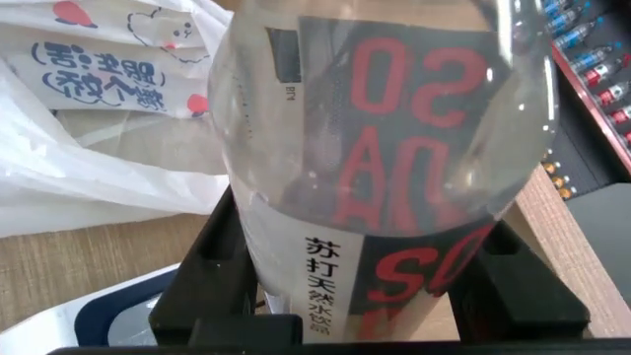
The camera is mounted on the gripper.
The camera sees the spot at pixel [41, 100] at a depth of 23.1 cm.
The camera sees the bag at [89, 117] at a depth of 25.0 cm.
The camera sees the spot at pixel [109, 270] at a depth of 20.9 cm.
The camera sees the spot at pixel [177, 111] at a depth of 30.7 cm.
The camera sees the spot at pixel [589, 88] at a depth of 129.7 cm.
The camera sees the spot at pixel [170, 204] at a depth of 18.2 cm.
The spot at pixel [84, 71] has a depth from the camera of 25.7 cm.
